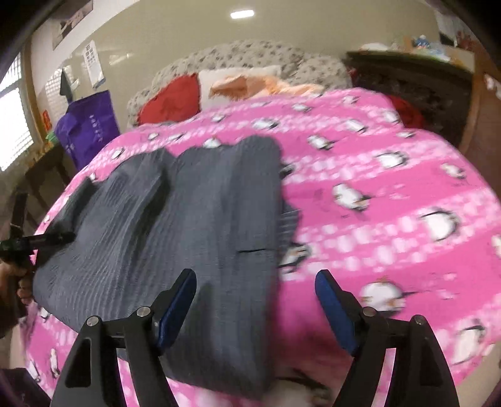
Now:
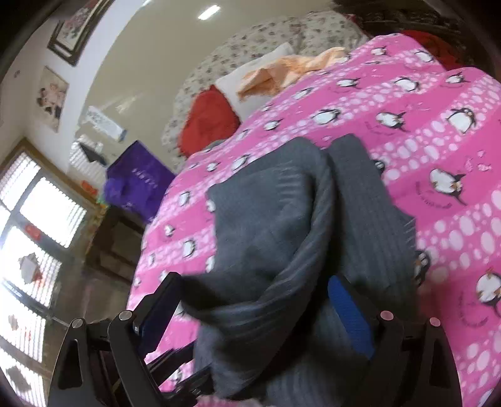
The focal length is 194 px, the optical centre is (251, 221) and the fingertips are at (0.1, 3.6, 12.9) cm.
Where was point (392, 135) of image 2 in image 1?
[315, 152]
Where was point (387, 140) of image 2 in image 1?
[308, 154]
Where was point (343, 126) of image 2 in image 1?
[274, 134]
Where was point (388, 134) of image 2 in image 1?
[312, 151]
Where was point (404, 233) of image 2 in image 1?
[281, 219]
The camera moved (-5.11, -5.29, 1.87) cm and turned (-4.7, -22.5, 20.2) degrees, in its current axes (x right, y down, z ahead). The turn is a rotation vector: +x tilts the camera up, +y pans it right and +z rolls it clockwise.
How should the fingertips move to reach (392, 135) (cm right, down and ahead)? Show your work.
Same point in image 1: (315, 152)
Lens distortion: too large to triangulate
Estimated depth ≈ 20.2 cm
Right of the camera ≈ 20.1 cm
Down from the camera ≈ -12.4 cm
From the fingertips = (right, down, depth) - fingertips = (20.1, -12.4, 20.2) - (0.1, 3.6, 12.9) = (20.0, -16.0, 7.3) cm
If I closed now, would that point be between the fingertips? no
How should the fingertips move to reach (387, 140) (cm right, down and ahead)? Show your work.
Same point in image 1: (308, 154)
Lens distortion: too large to triangulate
Estimated depth ≈ 20.6 cm
Right of the camera ≈ 19.2 cm
Down from the camera ≈ -11.5 cm
From the fingertips = (right, down, depth) - fingertips = (19.2, -11.5, 20.6) - (0.1, 3.6, 12.9) = (19.1, -15.1, 7.7) cm
If I closed now, would that point be between the fingertips? no
